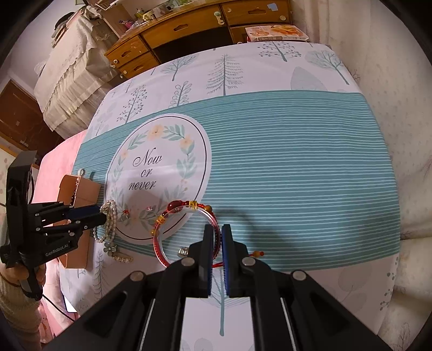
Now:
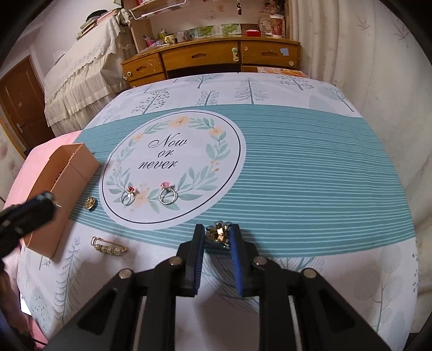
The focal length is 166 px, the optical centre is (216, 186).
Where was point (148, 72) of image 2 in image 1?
[133, 55]
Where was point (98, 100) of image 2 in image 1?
[93, 93]
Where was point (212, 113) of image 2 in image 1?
[183, 117]
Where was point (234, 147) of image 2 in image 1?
[201, 161]
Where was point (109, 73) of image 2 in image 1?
[95, 66]
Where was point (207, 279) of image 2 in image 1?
hidden
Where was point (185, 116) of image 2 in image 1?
[160, 124]
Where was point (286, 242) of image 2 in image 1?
hidden
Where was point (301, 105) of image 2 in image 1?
[281, 85]
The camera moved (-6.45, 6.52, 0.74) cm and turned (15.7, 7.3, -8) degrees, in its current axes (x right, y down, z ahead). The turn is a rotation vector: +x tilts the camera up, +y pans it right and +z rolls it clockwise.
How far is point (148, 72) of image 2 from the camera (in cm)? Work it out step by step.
In image 1: (133, 55)
Lens distortion: too large to triangulate
Estimated depth ≈ 87.0 cm
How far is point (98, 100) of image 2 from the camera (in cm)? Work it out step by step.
In image 1: (93, 93)
Lens distortion: too large to triangulate
Estimated depth ≈ 96.0 cm
